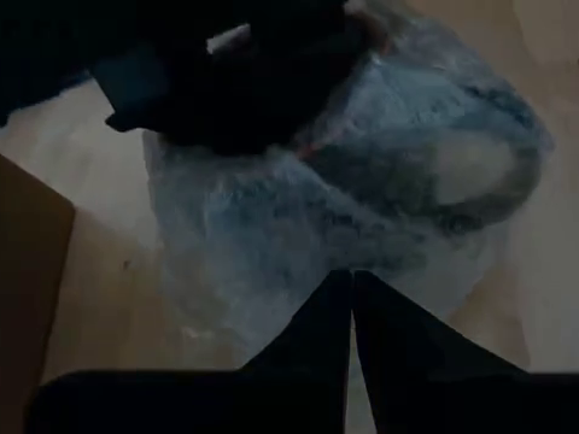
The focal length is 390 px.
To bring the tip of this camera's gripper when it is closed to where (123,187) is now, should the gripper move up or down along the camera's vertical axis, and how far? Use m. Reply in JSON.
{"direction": "up", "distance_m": 0.043}

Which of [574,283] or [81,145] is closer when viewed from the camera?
[574,283]

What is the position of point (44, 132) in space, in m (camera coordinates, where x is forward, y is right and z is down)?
(0.405, -0.245, -0.085)

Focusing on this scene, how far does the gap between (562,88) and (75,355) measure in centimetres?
33.4

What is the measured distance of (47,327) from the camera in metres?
0.261

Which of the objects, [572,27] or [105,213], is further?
[105,213]

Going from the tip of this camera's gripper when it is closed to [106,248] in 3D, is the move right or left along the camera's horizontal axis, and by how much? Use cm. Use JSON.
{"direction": "left", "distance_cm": 14.6}

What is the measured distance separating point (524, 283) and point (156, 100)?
0.567 feet

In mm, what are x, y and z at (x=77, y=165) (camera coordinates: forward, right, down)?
(353, -185, -45)

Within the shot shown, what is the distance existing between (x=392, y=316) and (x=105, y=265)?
250mm

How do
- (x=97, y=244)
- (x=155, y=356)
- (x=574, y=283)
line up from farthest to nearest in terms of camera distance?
1. (x=97, y=244)
2. (x=155, y=356)
3. (x=574, y=283)

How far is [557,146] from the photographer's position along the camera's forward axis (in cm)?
20.0

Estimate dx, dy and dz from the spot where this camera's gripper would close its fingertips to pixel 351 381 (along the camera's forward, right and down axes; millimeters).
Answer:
(71, 12, 57)

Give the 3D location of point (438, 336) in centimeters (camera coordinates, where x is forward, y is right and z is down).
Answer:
(6.5, 2.6, 2.1)

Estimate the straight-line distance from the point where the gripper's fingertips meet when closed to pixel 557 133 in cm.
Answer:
17.5

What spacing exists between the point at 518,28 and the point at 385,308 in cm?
26.4

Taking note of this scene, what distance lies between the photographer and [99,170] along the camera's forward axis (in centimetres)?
33.7

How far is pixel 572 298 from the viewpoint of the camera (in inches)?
6.41

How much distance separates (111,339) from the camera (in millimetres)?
243

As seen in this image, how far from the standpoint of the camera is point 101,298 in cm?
26.2

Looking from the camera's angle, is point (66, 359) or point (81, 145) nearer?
point (66, 359)

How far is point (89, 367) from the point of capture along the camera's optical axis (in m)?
0.238

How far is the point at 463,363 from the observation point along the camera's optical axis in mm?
57

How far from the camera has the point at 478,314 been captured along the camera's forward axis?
17.4cm

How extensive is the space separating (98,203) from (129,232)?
0.052 meters

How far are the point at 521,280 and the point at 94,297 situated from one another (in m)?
0.254

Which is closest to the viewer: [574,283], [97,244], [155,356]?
[574,283]
